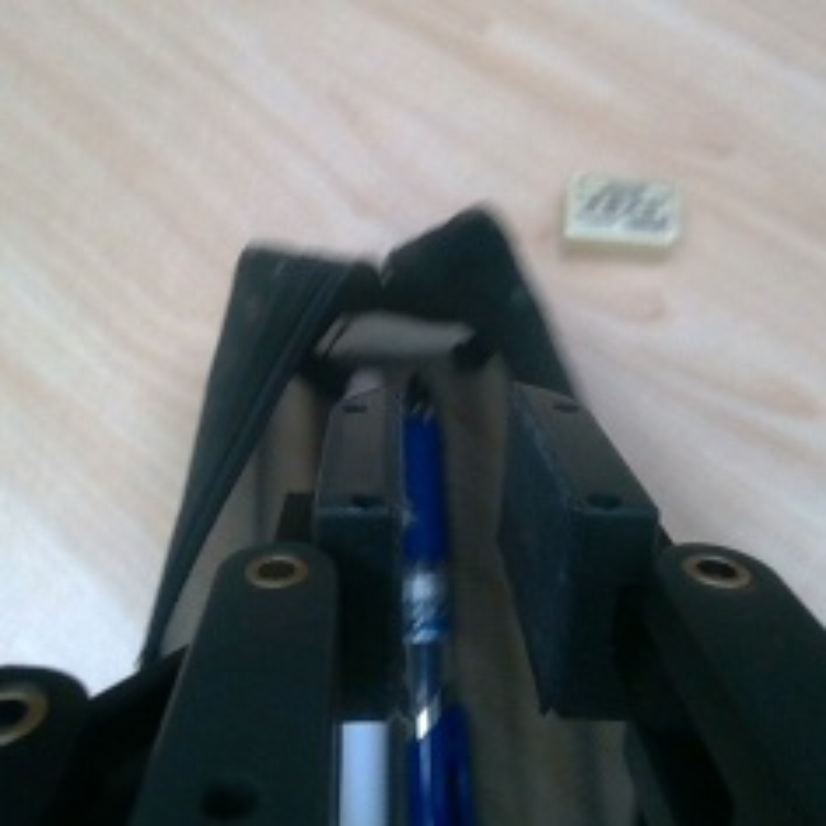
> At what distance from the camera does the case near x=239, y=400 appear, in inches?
6.0 inches
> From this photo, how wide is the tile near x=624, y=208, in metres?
0.023 metres
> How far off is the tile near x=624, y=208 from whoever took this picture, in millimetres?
228 millimetres
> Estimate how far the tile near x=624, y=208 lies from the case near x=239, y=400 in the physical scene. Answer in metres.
0.140 metres
